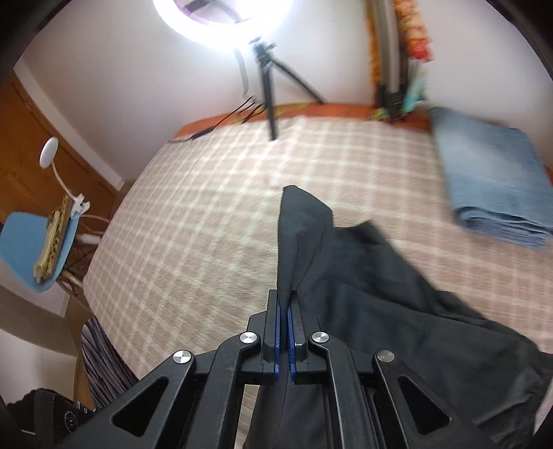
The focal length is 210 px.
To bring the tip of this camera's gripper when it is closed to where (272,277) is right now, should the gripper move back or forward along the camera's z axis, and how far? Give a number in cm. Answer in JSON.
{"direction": "forward", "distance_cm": 11.3}

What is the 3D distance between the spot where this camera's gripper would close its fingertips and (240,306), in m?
0.124

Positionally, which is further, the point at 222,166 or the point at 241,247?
the point at 222,166

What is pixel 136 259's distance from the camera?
13.47 inches

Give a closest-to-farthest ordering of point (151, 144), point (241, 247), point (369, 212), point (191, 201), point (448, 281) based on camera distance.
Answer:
point (448, 281)
point (369, 212)
point (241, 247)
point (191, 201)
point (151, 144)

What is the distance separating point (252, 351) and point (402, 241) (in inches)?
8.20

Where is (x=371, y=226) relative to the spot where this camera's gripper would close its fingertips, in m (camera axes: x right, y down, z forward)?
(0.094, -0.050, 0.083)

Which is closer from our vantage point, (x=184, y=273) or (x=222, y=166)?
(x=184, y=273)

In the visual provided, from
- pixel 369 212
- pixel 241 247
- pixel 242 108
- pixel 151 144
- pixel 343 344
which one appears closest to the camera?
pixel 343 344

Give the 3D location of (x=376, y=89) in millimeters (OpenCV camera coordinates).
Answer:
(177, -277, 296)

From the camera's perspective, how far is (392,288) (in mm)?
179

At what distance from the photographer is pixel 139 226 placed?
39.0cm

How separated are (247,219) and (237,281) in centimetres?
8.9

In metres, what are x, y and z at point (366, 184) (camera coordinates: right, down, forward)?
(0.115, -0.073, 0.266)

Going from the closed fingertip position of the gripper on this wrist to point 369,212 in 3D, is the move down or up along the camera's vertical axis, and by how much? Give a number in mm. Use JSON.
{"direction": "up", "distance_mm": 69}

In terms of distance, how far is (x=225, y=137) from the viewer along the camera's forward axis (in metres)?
0.430

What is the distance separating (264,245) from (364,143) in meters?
0.227

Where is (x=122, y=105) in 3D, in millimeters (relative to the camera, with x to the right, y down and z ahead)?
(-665, -563, 584)

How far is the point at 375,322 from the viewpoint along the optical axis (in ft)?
0.575

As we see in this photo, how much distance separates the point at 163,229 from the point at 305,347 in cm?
35.7

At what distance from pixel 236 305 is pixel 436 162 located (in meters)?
0.347

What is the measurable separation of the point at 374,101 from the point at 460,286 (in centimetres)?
34.9

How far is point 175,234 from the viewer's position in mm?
330

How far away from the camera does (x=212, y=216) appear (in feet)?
1.055

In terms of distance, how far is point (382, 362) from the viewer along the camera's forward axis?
0.060 meters

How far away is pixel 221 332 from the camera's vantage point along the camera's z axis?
22.6cm

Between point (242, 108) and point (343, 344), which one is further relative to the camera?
point (242, 108)
